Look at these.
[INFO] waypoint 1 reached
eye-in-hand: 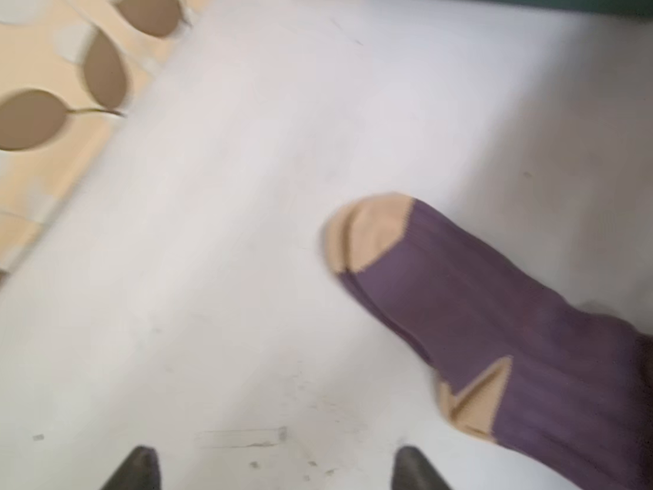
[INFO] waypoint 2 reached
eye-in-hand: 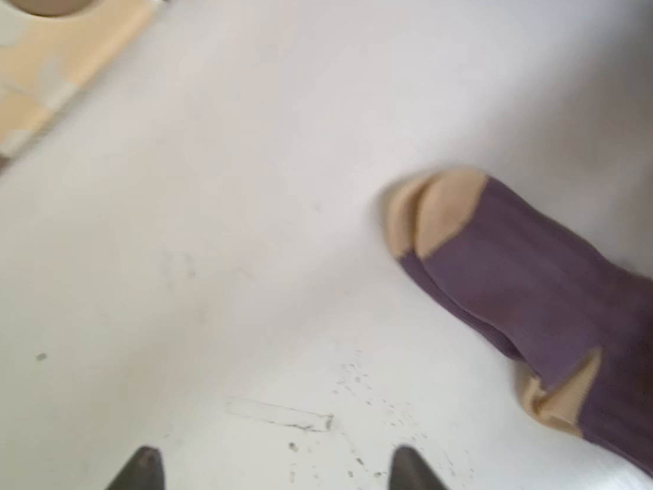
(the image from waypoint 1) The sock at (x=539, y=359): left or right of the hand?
Right.
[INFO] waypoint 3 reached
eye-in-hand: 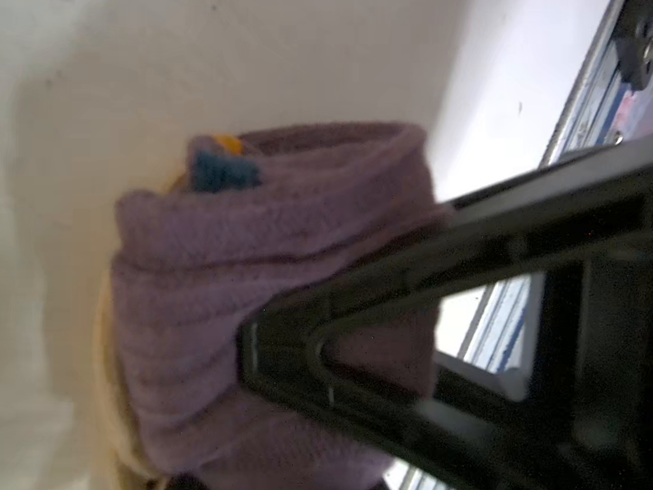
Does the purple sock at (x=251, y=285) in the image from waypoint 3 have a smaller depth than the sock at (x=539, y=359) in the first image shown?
Yep.
